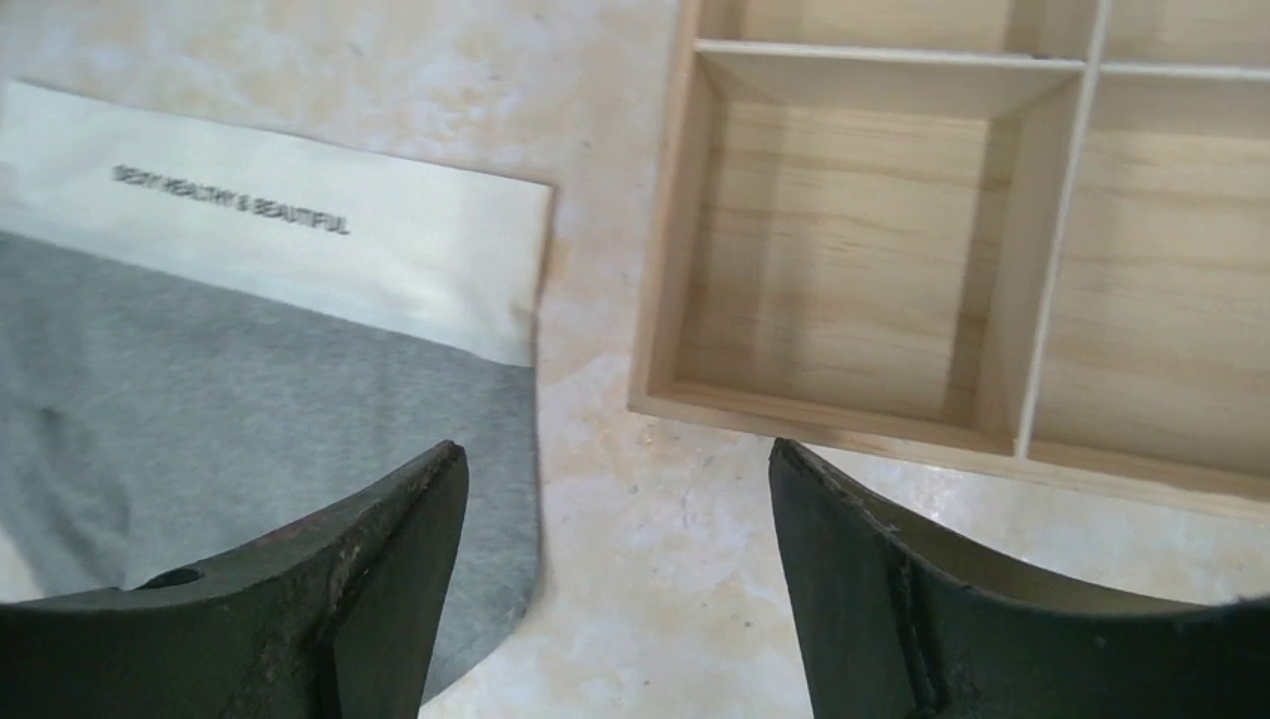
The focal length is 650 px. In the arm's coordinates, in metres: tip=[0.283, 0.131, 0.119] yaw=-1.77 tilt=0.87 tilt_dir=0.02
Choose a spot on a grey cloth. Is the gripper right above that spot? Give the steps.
Grey cloth: at (208, 408)
Spot straight below the gripper: (667, 423)
Error right in the image ≈ -0.233 m
Error up in the image ≈ -0.005 m (as if seen from straight overhead; perspective puts the point's pixel above the landing spot)
Image right, in the arm's axes = (cos(yaw), sin(yaw)) = (cos(-1.77), sin(-1.77)) = (-0.198, -0.980)
Image up, in the arm's axes = (-sin(yaw), cos(yaw)) = (0.980, -0.198)
Move = error right × image right + error up × image up = -0.233 × (-0.198, -0.980) + (-0.005) × (0.980, -0.198) = (0.041, 0.229) m
Goal = tip + move = (0.283, 0.131) + (0.041, 0.229) = (0.324, 0.360) m
Distance to move = √(0.041² + 0.229²) = 0.233 m
Lined up (within 0.02 m)? 0.233 ≥ 0.02, so no
